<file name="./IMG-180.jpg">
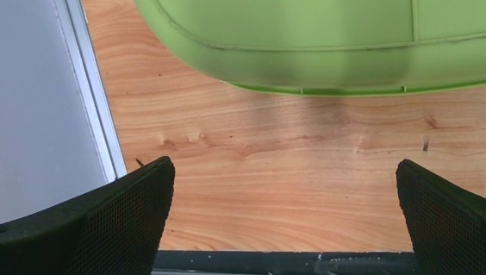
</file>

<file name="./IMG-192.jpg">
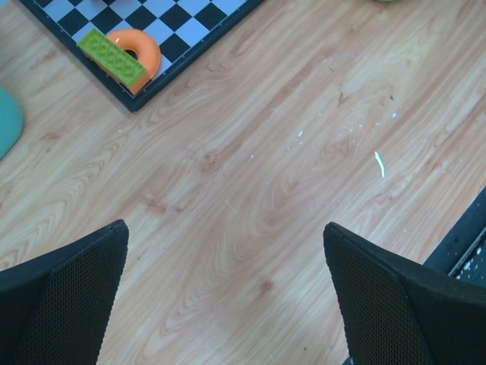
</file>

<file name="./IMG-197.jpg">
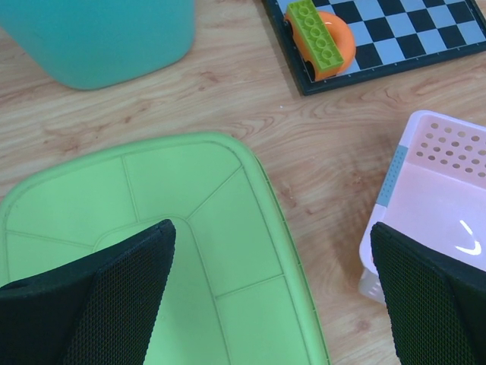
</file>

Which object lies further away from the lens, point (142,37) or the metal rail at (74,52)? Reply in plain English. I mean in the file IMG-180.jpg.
I think the metal rail at (74,52).
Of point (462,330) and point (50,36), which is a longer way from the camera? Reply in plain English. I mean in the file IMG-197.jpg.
Point (50,36) is the farther one.
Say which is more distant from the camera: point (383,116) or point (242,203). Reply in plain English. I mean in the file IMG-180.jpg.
That would be point (242,203).
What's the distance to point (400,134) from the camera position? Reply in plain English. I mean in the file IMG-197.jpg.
Somewhere near 419 millimetres.
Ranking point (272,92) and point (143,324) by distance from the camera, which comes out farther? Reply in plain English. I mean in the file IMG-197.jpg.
point (272,92)
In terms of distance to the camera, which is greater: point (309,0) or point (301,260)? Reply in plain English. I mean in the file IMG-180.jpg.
That would be point (301,260).
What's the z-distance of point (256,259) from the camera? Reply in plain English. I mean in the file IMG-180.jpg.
I'd estimate 301 millimetres.
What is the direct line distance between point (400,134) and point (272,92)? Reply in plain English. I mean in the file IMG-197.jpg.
The distance is about 179 millimetres.
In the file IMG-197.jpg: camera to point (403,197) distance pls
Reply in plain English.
Its depth is about 396 millimetres.
